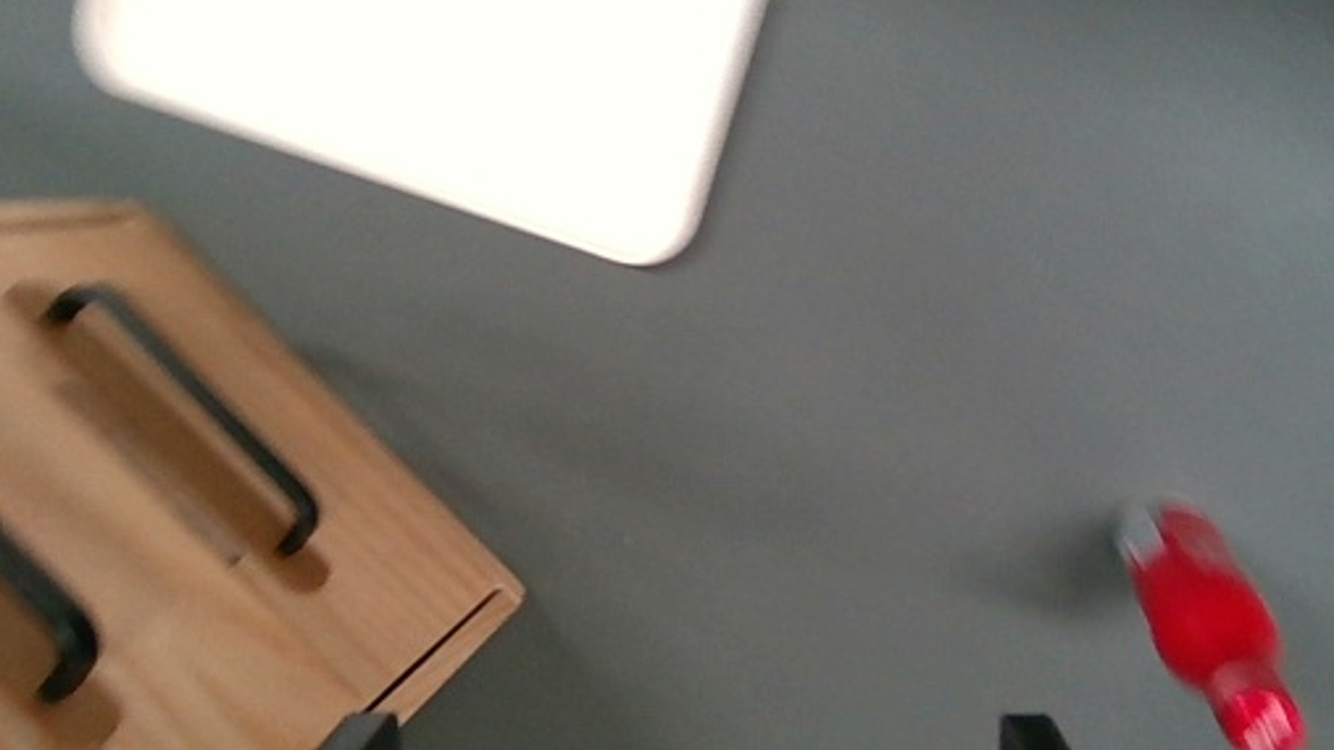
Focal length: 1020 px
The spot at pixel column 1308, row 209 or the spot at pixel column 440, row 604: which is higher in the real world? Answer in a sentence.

The spot at pixel column 440, row 604 is higher.

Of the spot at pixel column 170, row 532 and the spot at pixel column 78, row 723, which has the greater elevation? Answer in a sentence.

It's the spot at pixel column 78, row 723.

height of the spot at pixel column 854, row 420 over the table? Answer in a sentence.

It's 0.000 m up.

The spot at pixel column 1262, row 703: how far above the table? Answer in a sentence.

Its height is 0.176 m.

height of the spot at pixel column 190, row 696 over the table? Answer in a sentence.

Its height is 0.233 m.

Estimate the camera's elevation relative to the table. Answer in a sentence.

The camera is at 0.551 m.

